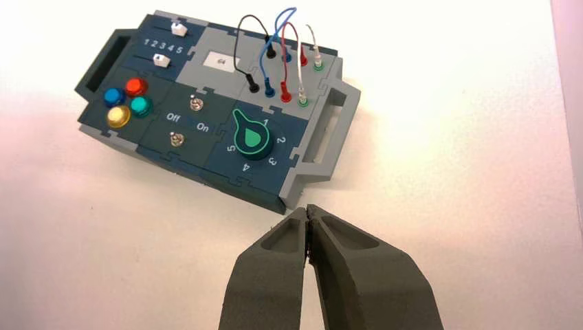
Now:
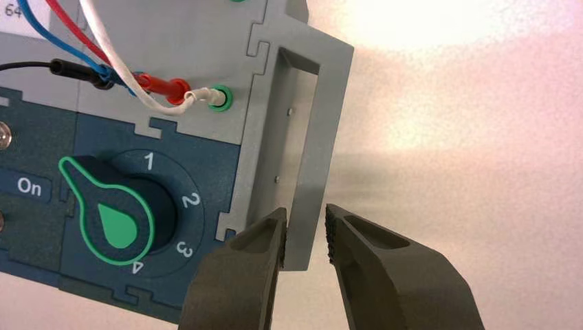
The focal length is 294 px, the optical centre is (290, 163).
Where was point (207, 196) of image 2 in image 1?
[289, 139]
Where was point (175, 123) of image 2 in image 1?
[281, 109]
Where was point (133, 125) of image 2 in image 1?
[262, 107]
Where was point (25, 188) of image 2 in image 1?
[200, 127]
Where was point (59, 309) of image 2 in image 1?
[150, 231]
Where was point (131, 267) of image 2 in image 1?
[243, 167]
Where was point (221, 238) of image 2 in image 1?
[291, 158]
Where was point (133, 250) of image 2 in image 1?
[256, 148]
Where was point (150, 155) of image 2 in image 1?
[267, 120]
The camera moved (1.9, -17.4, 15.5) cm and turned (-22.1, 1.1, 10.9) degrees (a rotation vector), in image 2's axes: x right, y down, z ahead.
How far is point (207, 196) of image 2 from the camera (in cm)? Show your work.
Same point in image 1: (289, 139)
Lens distortion: small
With the camera's turn undone = (289, 139) rotated by (22.1, -1.1, -10.9) degrees = (266, 17)
Disparity in y = 17 − 196 = -179 px
Pixels from centre = 17 − 163 = -146 px
Depth = (focal length × move down − pixels from centre × move ahead) ÷ disparity = (294 × (-17.4) − (-146) × 15.5) ÷ (-179) = (-5115.6 − (-2263)) ÷ (-179) = -2852.6 ÷ (-179) = 15.9 cm
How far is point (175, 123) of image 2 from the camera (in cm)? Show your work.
Same point in image 1: (281, 109)
Lens distortion: small
With the camera's turn undone = (281, 109) rotated by (22.1, -1.1, -10.9) degrees = (250, -20)
Disparity in y = -20 − 123 = -143 px
Pixels from centre = -20 − 163 = -183 px
Depth = (focal length × move down − pixels from centre × move ahead) ÷ disparity = (294 × (-17.4) − (-183) × 15.5) ÷ (-143) = (-5115.6 − (-2836.5)) ÷ (-143) = -2279.1 ÷ (-143) = 15.9 cm
